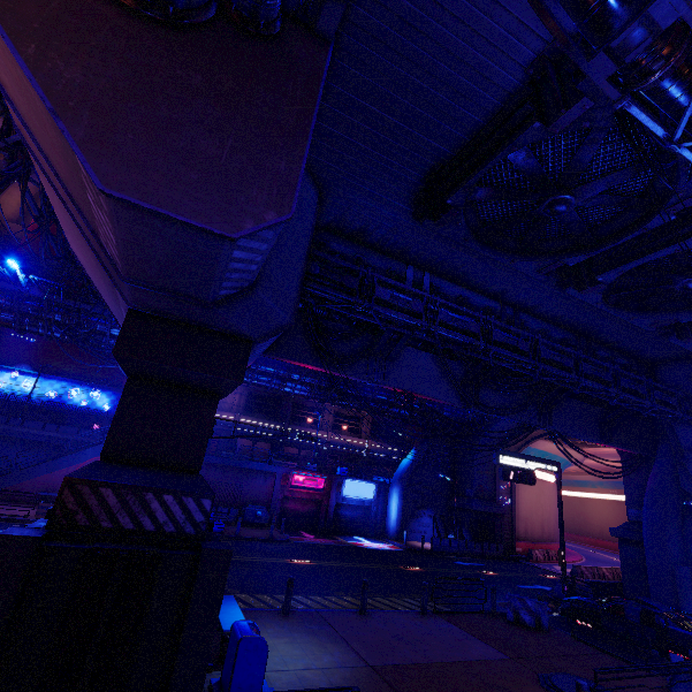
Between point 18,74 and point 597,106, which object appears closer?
point 18,74

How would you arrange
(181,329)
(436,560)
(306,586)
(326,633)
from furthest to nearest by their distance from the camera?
(436,560), (306,586), (326,633), (181,329)

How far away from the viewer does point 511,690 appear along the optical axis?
9.48m

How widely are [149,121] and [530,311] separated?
53.3 ft

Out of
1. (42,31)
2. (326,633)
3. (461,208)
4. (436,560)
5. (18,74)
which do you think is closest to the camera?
(42,31)

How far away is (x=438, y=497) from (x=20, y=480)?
33.6 meters

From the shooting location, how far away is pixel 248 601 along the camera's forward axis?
43.9 ft

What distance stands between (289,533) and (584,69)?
103 feet

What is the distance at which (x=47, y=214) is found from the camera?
16.3 meters

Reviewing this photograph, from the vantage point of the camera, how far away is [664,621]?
1337 centimetres

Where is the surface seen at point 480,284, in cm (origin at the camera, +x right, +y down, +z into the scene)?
(560, -255, 1533)

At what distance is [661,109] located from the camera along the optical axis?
18.6ft

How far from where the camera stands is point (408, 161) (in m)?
10.0

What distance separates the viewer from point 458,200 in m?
9.51

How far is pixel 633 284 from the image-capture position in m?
12.8

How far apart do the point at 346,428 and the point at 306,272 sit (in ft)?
111

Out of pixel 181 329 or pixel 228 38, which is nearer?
pixel 228 38

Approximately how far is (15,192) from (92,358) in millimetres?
25450

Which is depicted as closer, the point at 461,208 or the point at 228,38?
the point at 228,38

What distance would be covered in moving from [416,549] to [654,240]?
27431 mm

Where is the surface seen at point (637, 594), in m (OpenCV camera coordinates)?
(16.85, 14.37, 21.51)

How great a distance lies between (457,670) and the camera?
10088mm

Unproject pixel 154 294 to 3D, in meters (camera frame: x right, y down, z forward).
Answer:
(-3.98, -1.08, 7.64)
